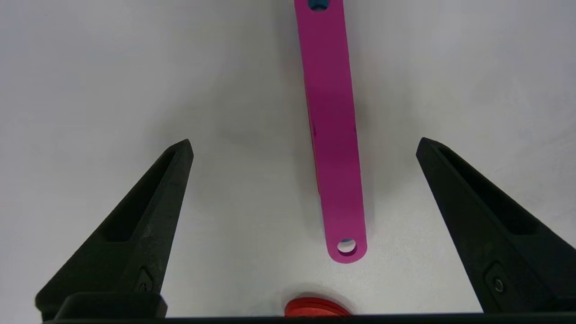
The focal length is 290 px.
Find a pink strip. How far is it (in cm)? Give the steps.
Location: (321, 24)
Endpoints: (311, 132), (355, 127)
Size in the image = √((355 - 311)² + (132 - 127)²) = 44 px
Physical size ≈ 2.0 cm
Depth = focal length × physical size / size in the image = 290 × 2.0 / 44 = 13.2 cm
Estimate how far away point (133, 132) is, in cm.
14.7
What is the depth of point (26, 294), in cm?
16.8
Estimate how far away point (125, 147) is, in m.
0.149
